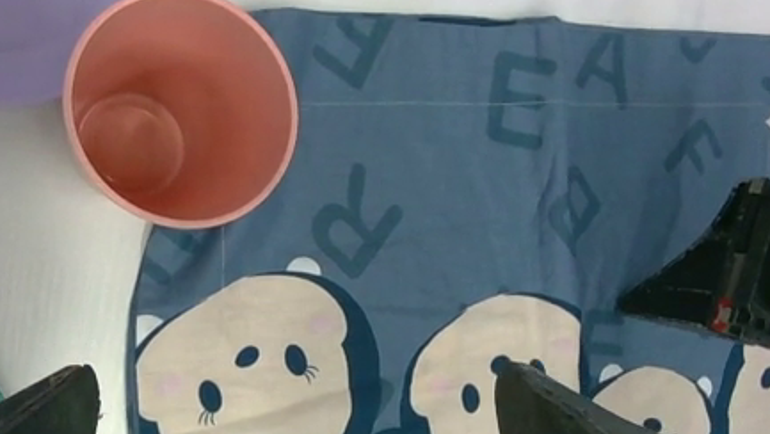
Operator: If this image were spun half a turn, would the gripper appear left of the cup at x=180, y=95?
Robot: Yes
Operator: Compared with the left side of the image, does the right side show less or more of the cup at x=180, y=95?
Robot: Less
